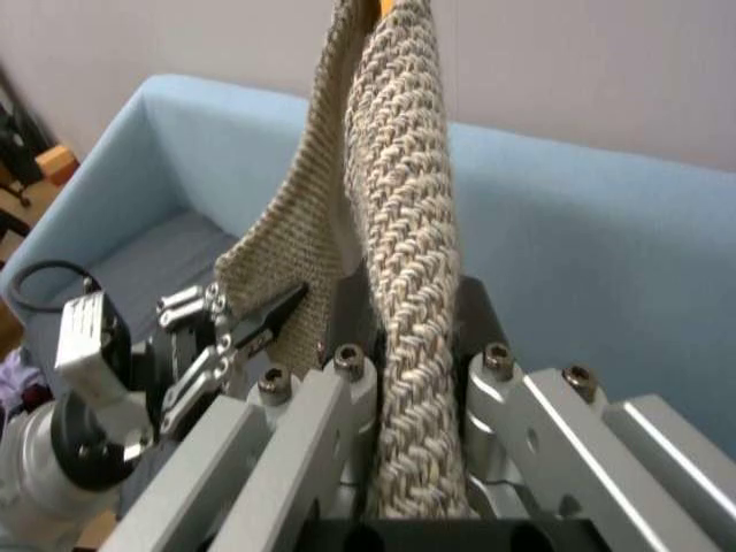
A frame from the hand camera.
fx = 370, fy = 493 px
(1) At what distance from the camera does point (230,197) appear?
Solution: roughly 130.0 centimeters
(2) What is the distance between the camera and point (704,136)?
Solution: roughly 52.5 centimeters
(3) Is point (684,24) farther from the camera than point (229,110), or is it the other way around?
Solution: point (229,110)
